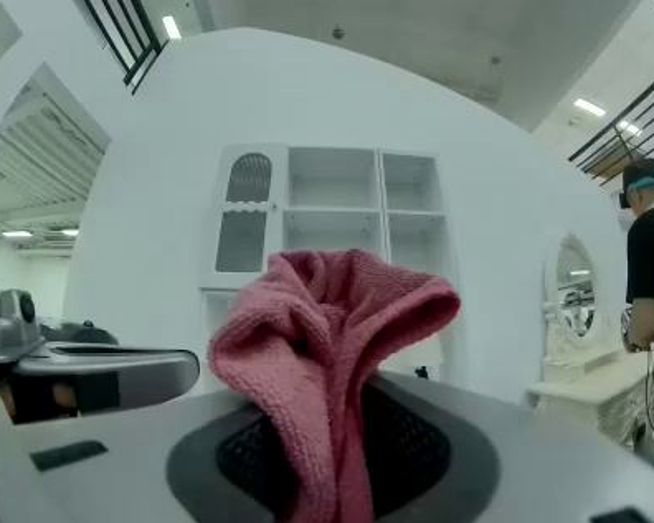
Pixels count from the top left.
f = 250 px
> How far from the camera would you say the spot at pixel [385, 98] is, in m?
Estimated at 1.533 meters.
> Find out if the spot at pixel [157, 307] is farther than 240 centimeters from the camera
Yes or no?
no
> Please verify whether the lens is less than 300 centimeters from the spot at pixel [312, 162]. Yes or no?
yes
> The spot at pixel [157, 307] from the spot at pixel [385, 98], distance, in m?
My estimate is 1.907 meters.
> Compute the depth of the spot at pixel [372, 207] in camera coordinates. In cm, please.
Approximately 112.1 centimeters.
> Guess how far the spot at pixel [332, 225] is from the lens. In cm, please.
113.6 centimeters from the camera.
